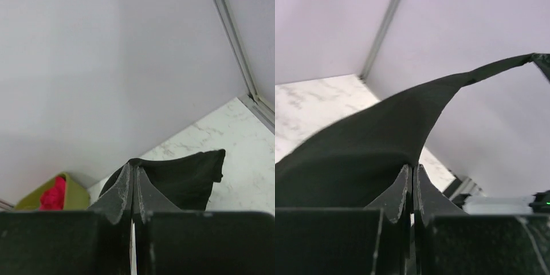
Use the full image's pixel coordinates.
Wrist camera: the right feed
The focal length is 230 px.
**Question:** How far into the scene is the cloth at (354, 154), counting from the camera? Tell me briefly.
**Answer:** The cloth at (354, 154) is at a depth of 18.4cm.

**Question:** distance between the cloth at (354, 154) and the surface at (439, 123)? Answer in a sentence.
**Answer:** The direct distance between the cloth at (354, 154) and the surface at (439, 123) works out to 85.0cm.

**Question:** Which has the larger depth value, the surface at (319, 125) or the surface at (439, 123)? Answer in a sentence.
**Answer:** Between the surface at (439, 123) and the surface at (319, 125), the one that lies farther from the camera is the surface at (439, 123).

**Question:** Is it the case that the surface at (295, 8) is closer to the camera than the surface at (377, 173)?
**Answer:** no

